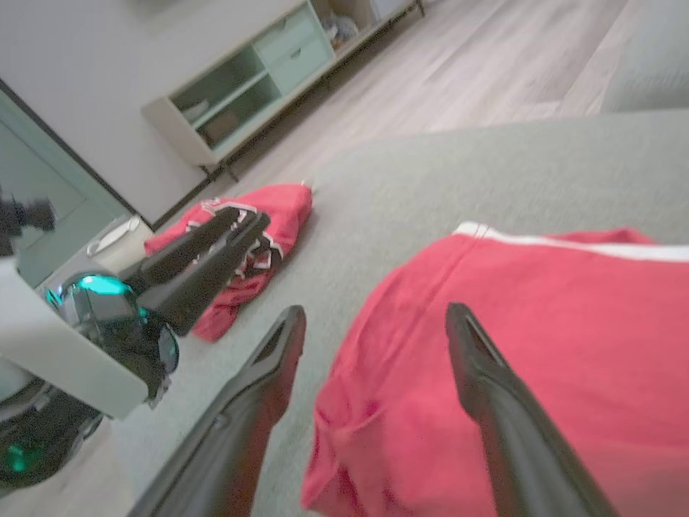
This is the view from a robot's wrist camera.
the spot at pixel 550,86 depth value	44.2 inches.
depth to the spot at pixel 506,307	5.7 inches.
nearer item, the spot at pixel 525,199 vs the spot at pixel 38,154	The spot at pixel 525,199.
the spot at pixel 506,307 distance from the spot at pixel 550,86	50.4 inches.
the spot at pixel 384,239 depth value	12.0 inches.
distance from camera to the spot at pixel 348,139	65.7 inches.
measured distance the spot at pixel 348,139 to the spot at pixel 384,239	57.5 inches.
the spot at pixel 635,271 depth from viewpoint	5.0 inches.
